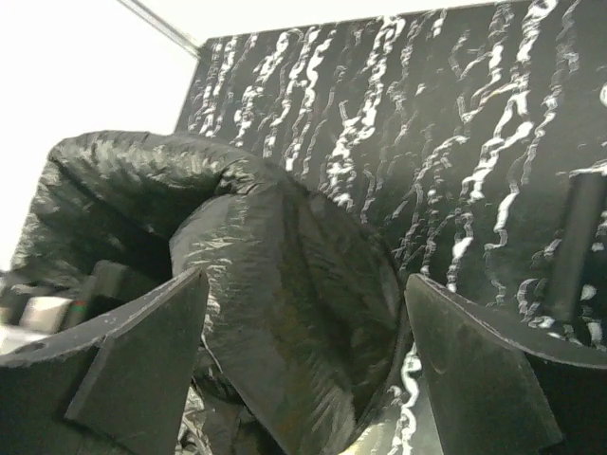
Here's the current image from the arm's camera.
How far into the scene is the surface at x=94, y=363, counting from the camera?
about 7.1 centimeters
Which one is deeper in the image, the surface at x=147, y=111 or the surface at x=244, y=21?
the surface at x=147, y=111
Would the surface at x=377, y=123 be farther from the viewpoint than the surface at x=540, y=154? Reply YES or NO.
YES
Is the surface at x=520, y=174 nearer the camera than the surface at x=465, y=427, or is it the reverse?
the surface at x=465, y=427
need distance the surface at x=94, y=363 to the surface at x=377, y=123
about 56.0 centimeters
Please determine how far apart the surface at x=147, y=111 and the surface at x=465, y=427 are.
about 97.1 centimeters
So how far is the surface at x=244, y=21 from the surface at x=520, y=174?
about 63.2 centimeters
